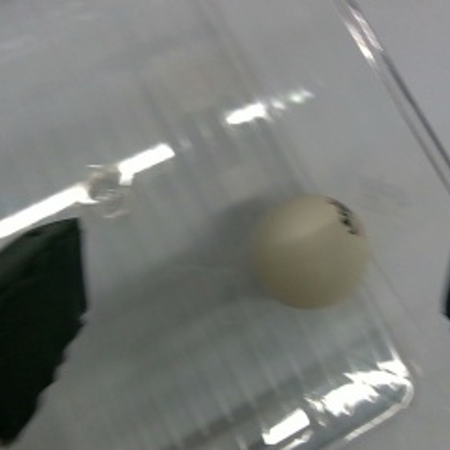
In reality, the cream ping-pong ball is 4.1cm wide.
